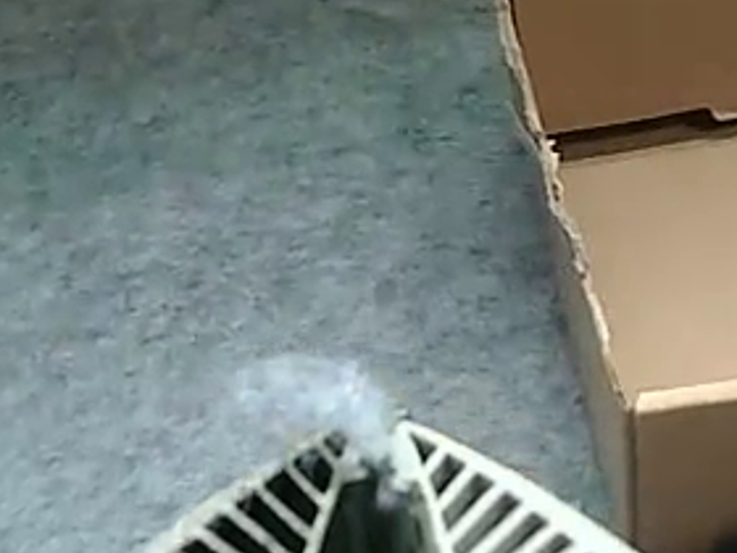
How far does pixel (230, 406) lie from the point of view of this shot? Use a full sentence. The distance between the lens and pixel (230, 406) is 0.273 m.
Is pixel (640, 477) farther from the camera than pixel (169, 285), or is it the other way around? Use a full sentence. Of the two, pixel (640, 477) and pixel (169, 285), the farther is pixel (169, 285).
Pixel (230, 406) to pixel (119, 298), how far? Use a full sentence. As the crow flies, pixel (230, 406) to pixel (119, 298) is 0.051 m.
What's the camera's distance to pixel (119, 298)? Use a full sentence. Relative to the camera, pixel (119, 298) sits at a depth of 0.306 m.
does the camera sit more than 0.4 m from pixel (43, 533) no
farther from camera: pixel (659, 535) or pixel (235, 530)? Use a full sentence. Of pixel (659, 535) and pixel (235, 530), the one with the larger depth is pixel (659, 535).
